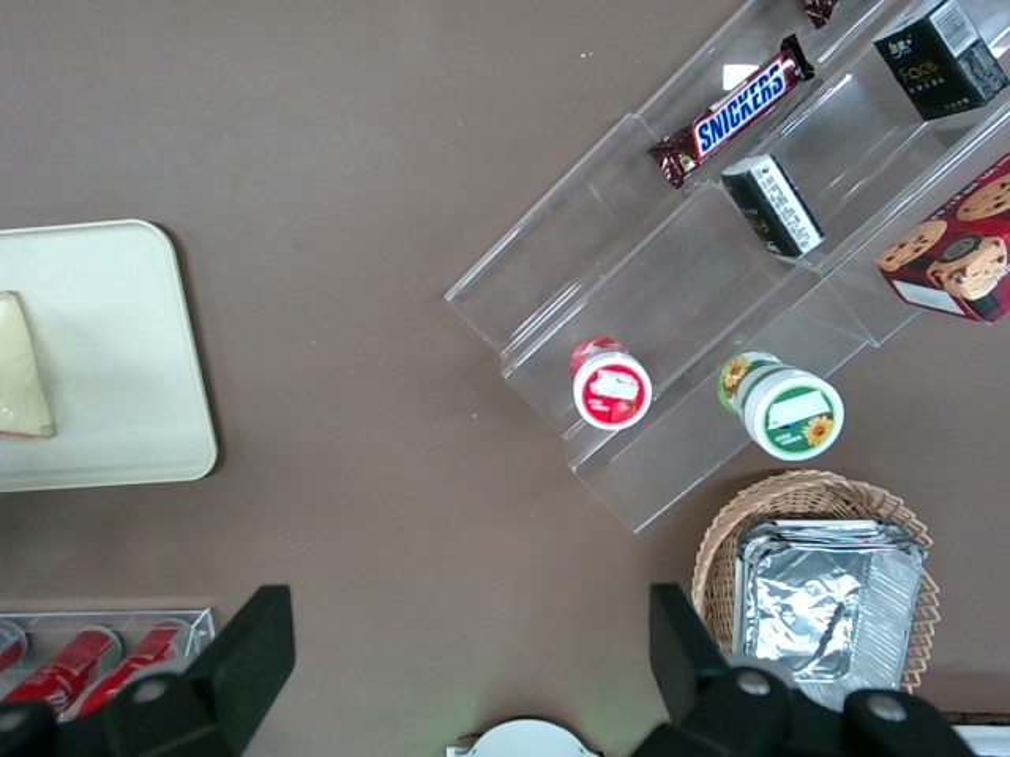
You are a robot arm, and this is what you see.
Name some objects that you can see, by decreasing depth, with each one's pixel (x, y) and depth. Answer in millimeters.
- round wicker basket: [799, 494]; 608 mm
- clear plastic bin: [679, 278]; 574 mm
- brown chocolate bar: [684, 150]; 478 mm
- small black box: [759, 186]; 415 mm
- white tub with red label: [611, 388]; 394 mm
- white tub with green lid: [789, 412]; 369 mm

